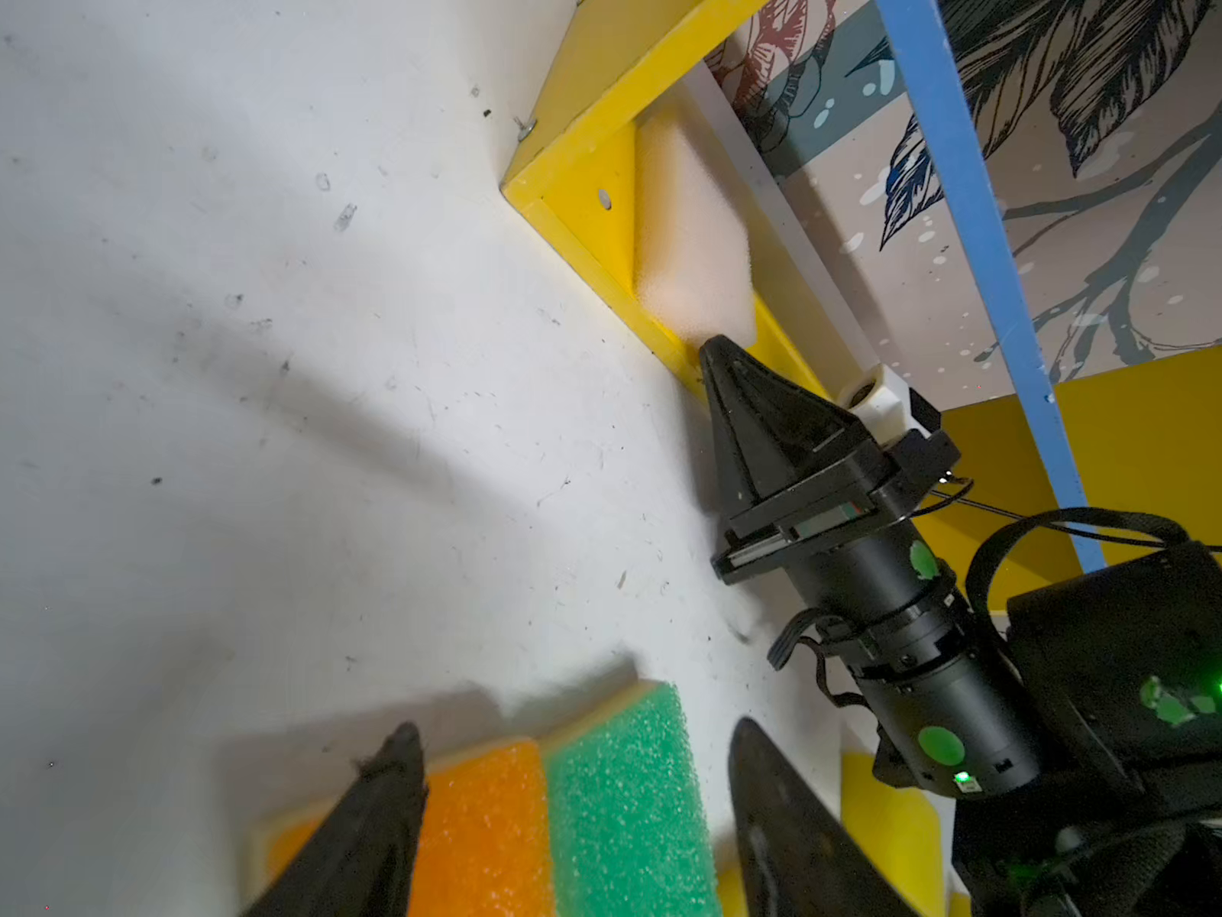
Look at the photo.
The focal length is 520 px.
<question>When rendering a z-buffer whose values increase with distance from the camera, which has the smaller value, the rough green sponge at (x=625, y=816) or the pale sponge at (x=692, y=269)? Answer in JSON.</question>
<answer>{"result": "the rough green sponge"}</answer>
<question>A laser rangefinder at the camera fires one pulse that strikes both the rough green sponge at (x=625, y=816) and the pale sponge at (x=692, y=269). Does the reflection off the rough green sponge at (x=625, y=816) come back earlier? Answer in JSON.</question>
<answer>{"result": "yes"}</answer>
